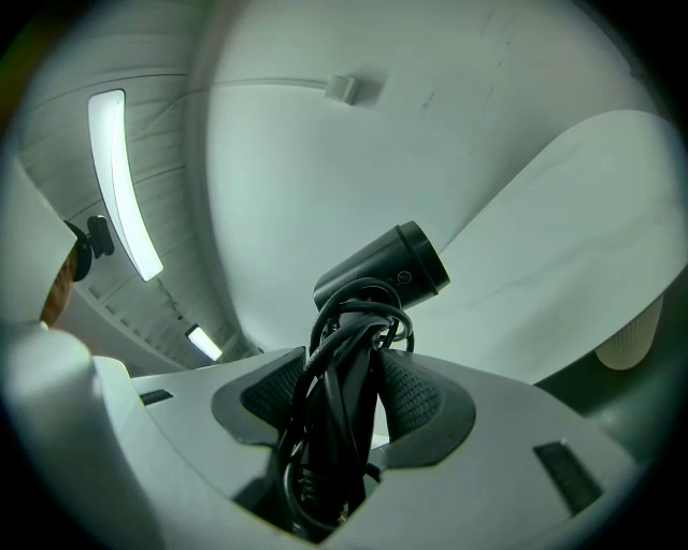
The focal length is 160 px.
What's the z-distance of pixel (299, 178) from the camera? About 637 millimeters.
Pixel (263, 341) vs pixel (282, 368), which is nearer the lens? Pixel (282, 368).
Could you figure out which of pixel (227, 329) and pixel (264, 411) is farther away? Pixel (227, 329).
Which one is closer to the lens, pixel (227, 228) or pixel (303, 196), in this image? Pixel (303, 196).
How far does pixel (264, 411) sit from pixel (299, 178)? About 761 millimeters.
